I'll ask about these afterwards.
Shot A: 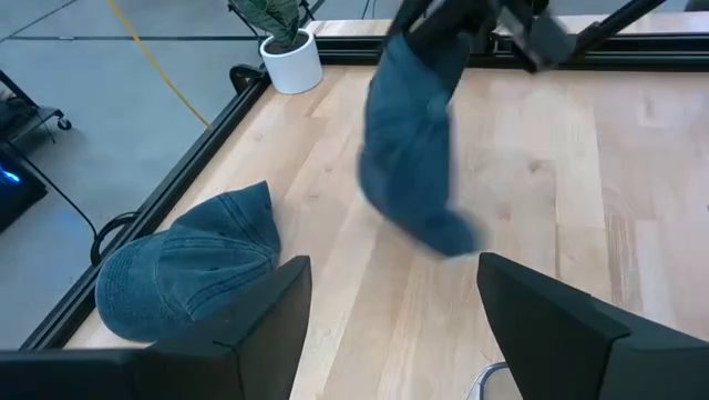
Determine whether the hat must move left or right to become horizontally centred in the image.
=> right
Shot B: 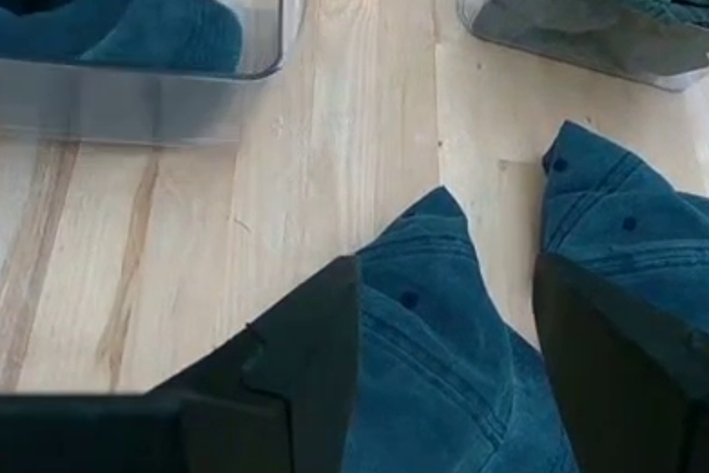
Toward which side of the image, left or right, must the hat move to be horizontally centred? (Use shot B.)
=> left
